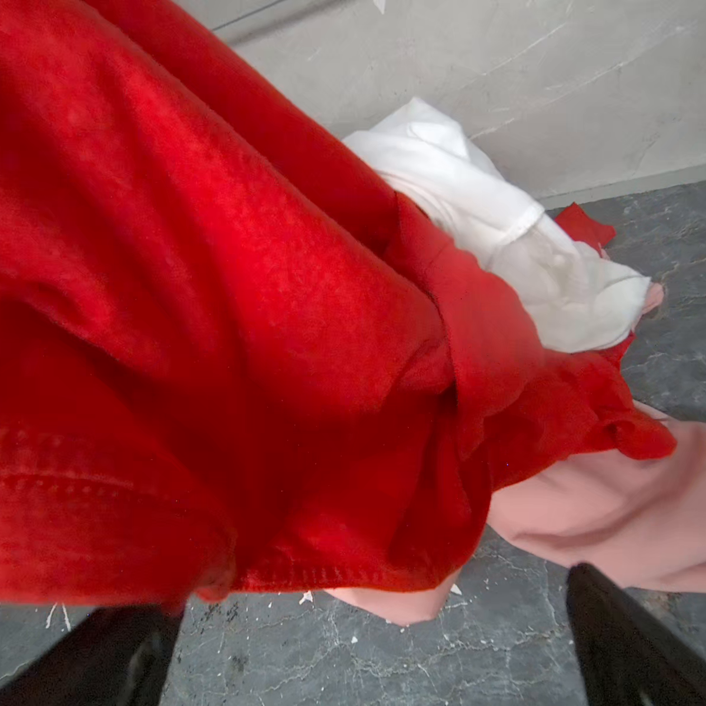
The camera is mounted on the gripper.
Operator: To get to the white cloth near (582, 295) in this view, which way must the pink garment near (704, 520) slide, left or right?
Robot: left
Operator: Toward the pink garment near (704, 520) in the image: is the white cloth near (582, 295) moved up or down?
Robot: down
